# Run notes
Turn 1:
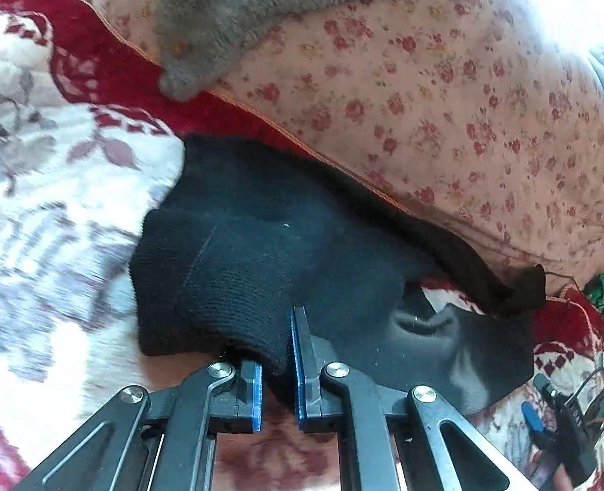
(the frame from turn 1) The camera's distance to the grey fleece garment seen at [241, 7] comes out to 251mm.
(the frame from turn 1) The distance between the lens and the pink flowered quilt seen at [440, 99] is 347mm.
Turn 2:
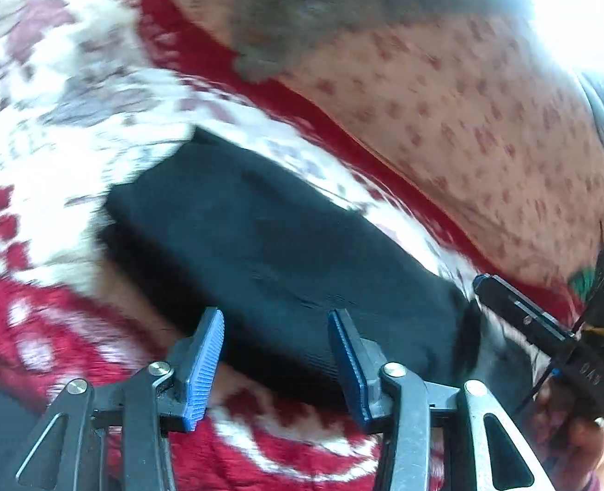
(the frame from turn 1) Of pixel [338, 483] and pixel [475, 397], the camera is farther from pixel [475, 397].
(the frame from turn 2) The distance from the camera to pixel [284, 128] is 325mm.
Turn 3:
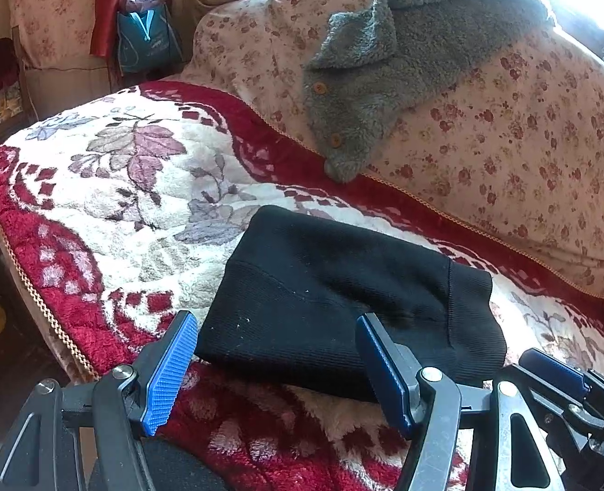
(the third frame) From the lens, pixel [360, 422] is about 187mm away.
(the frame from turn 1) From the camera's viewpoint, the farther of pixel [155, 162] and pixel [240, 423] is pixel [155, 162].
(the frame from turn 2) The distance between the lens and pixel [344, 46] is 385mm.
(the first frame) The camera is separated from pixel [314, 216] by 200mm.
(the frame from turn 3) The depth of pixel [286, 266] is 217mm.
